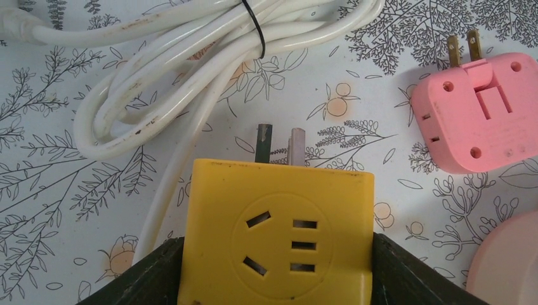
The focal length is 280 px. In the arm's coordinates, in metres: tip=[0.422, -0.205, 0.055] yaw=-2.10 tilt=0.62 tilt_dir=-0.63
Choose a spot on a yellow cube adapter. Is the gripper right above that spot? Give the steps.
Yellow cube adapter: at (279, 234)
Going straight down, the gripper lands at: (275, 251)
Error right in the picture: about 0.000 m
Error up in the picture: about 0.007 m
Picture right, in the arm's axes = (cos(yaw), sin(yaw)) = (cos(-2.10), sin(-2.10)) = (-0.505, -0.863)
Picture up, in the arm's axes = (-sin(yaw), cos(yaw)) = (0.863, -0.505)
Move = error right * picture right + error up * picture up = 0.000 * (-0.505, -0.863) + 0.007 * (0.863, -0.505) = (0.006, -0.004) m
Goal = tip + move = (0.422, -0.205) + (0.006, -0.004) = (0.428, -0.209) m
Distance to move = sqrt(0.006^2 + (-0.004)^2) = 0.007 m
Lined up (within 0.02 m)? 0.007 < 0.02, so yes
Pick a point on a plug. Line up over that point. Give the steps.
Plug: at (473, 101)
Going straight down, the gripper lands at: (275, 251)
Error right in the picture: about 0.105 m
Error up in the picture: about 0.067 m
Picture right, in the arm's axes = (cos(yaw), sin(yaw)) = (cos(-2.10), sin(-2.10)) = (-0.505, -0.863)
Picture up, in the arm's axes = (-sin(yaw), cos(yaw)) = (0.863, -0.505)
Move = error right * picture right + error up * picture up = 0.105 * (-0.505, -0.863) + 0.067 * (0.863, -0.505) = (0.005, -0.124) m
Goal = tip + move = (0.422, -0.205) + (0.005, -0.124) = (0.427, -0.329) m
Distance to move = sqrt(0.005^2 + (-0.124)^2) = 0.124 m
Lined up to begin with (within 0.02 m)? 0.124 >= 0.02, so no
